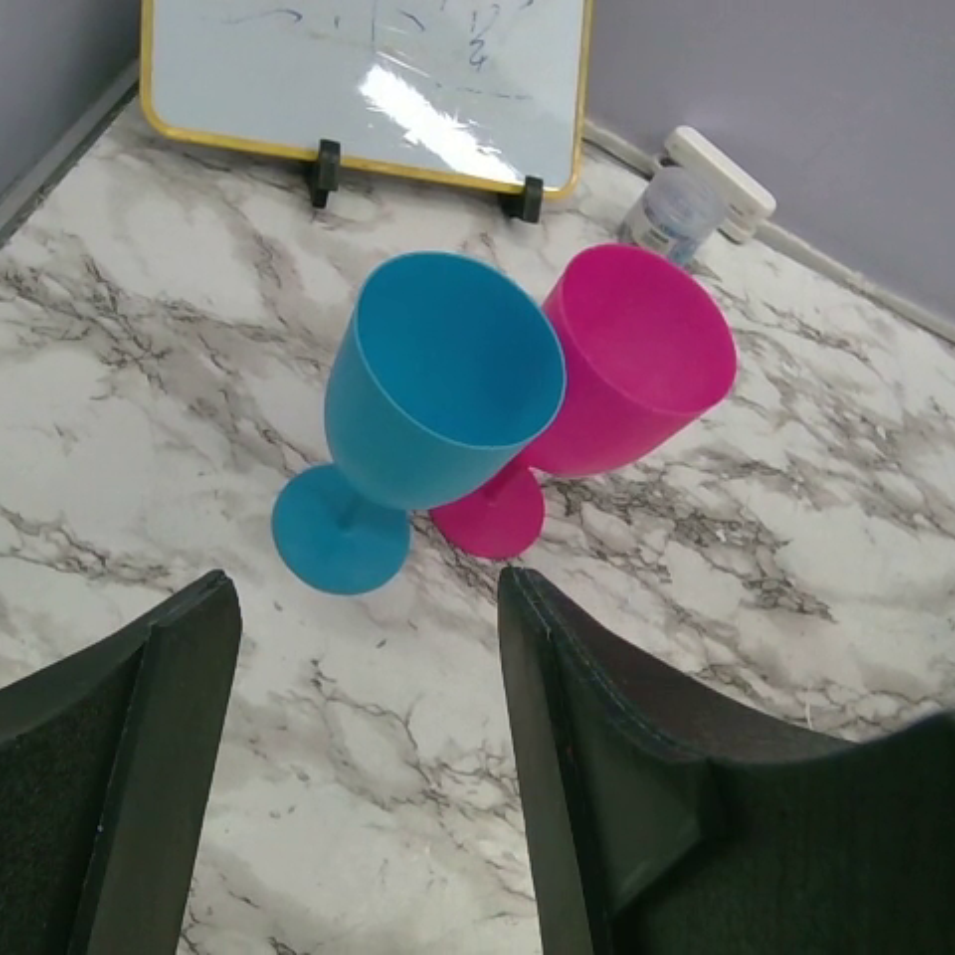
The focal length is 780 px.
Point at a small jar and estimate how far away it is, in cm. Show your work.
Position in the image: (679, 209)
Opposite edges: (641, 195), (704, 239)
Span in the image = √((704 - 641)² + (239 - 195)²) = 77 px
Real span ≈ 5.6 cm
Distance = focal length · real span / span in the image = 780 · 5.6 / 77 = 56.7 cm
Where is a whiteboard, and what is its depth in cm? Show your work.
Position in the image: (444, 90)
Opposite edges: (142, 97), (583, 97)
Span in the image = 583 - 142 = 441 px
Real span ≈ 29.8 cm
Distance = focal length · real span / span in the image = 780 · 29.8 / 441 = 52.7 cm
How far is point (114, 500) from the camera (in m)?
0.381
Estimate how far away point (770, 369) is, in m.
0.584
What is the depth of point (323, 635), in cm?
38.5
